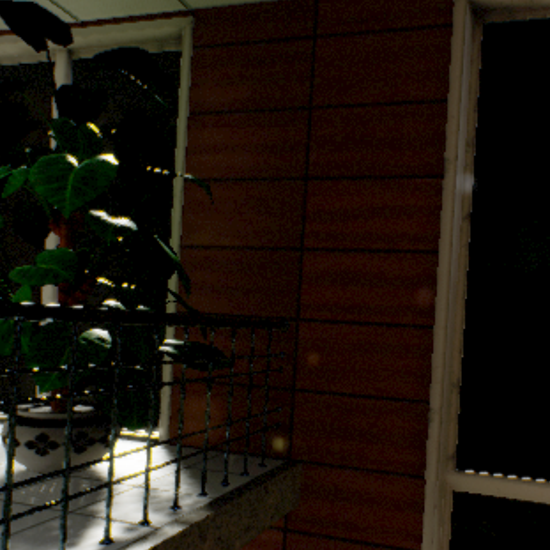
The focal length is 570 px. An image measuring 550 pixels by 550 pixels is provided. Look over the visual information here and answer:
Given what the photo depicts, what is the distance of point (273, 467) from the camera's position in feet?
12.2

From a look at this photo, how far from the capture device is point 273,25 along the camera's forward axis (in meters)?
4.37

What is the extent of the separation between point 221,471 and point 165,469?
1.16 feet

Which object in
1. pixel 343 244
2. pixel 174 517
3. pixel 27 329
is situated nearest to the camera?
pixel 174 517

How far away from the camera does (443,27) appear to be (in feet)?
12.6

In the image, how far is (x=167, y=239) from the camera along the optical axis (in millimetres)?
4772

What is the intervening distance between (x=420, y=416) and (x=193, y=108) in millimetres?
2841

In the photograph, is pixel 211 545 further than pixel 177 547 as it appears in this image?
Yes

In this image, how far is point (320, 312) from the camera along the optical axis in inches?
156

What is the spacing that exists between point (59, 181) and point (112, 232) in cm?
36

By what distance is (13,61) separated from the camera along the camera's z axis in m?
5.59

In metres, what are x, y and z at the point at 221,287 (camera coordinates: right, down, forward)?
(-0.35, 0.12, 4.32)

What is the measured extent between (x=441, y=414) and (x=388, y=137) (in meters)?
1.91

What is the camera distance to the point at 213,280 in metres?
4.35

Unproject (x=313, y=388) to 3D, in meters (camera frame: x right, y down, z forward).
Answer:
(0.30, 0.82, 3.93)

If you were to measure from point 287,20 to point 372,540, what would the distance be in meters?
3.72

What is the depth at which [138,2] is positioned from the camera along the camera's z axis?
4.65 m

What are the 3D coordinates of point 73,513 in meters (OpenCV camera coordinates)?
(-0.94, 1.16, 2.78)

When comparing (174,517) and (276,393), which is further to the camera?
(276,393)

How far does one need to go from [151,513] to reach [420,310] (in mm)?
2034

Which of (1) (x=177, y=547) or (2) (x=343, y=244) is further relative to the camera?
(2) (x=343, y=244)

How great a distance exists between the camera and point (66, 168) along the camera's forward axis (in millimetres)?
3182

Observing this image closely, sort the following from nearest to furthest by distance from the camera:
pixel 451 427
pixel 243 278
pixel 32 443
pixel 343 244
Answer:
pixel 32 443 < pixel 451 427 < pixel 343 244 < pixel 243 278
